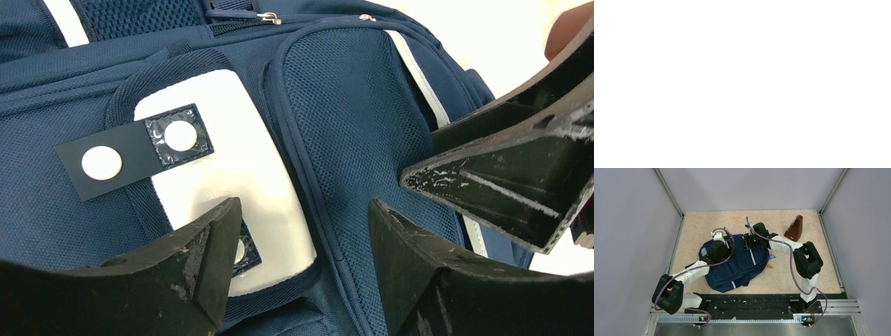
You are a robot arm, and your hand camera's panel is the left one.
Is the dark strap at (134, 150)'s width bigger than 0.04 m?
no
